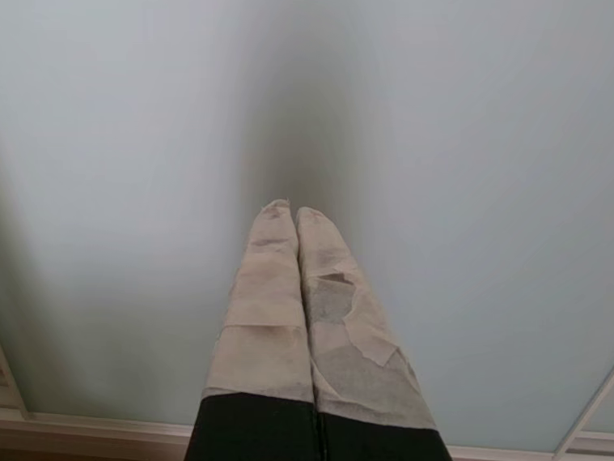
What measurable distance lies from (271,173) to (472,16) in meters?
0.22

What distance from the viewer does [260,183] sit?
52.7 centimetres

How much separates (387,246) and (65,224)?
35.3cm

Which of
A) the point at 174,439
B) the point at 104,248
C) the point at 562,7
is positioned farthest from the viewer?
the point at 174,439

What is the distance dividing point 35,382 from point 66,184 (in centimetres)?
36.4

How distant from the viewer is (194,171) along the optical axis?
1.686ft

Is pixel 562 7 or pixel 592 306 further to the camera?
pixel 592 306

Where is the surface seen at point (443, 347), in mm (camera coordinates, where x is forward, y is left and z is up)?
(681, -171, -148)

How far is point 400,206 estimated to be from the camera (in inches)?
21.78

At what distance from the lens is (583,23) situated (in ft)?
1.46

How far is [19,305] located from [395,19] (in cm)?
53.6

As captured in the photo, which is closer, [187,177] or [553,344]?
[187,177]

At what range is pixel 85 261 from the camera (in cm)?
57.8

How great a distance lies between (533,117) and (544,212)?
11.1cm

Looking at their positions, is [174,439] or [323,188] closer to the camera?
[323,188]

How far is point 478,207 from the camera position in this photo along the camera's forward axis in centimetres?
55.1

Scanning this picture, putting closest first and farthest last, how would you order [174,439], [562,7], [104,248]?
[562,7] < [104,248] < [174,439]

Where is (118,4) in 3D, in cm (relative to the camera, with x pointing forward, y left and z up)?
(41.7, 15.4, 18.4)

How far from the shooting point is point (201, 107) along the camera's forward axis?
0.47m

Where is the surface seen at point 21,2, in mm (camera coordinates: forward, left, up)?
(411, 235, 188)

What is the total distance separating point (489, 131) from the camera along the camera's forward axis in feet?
1.64

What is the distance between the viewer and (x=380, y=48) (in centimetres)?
45.3

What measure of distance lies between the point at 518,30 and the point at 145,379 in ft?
2.00
